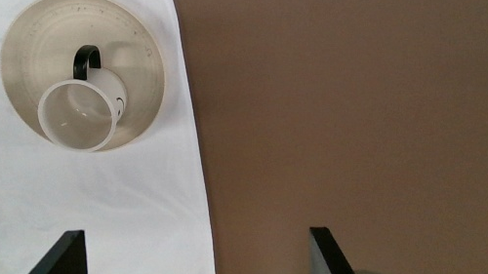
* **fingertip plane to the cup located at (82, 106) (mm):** 389
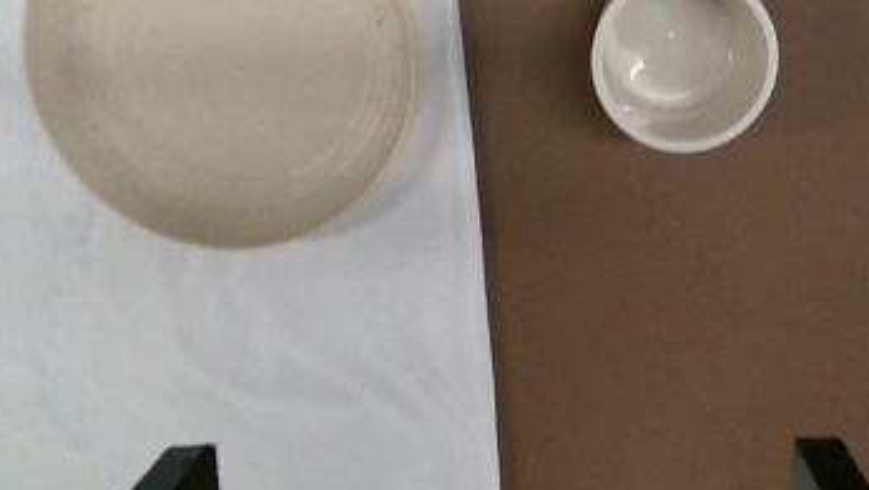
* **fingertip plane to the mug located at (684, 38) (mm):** 416
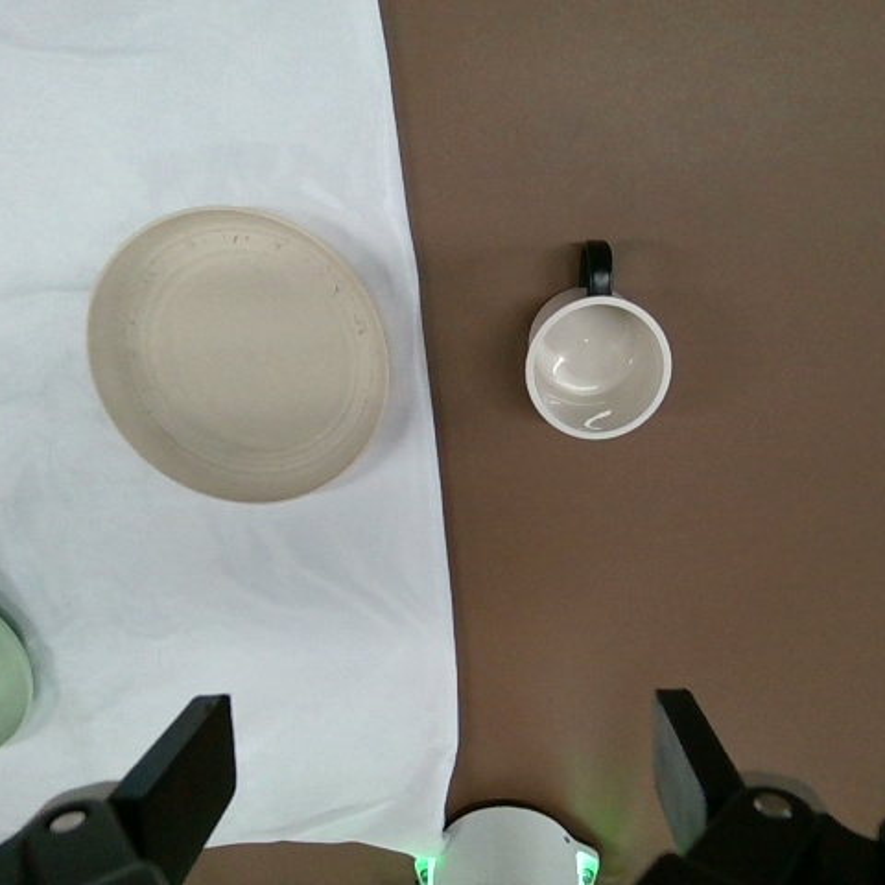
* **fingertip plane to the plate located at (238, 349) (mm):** 395
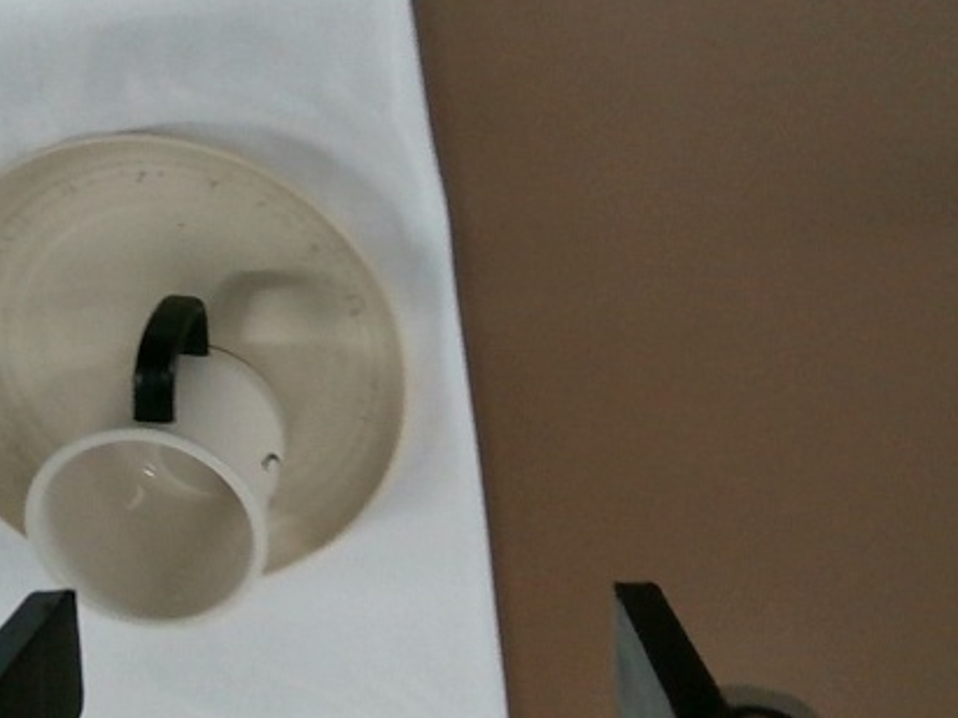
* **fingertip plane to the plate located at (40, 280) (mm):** 254
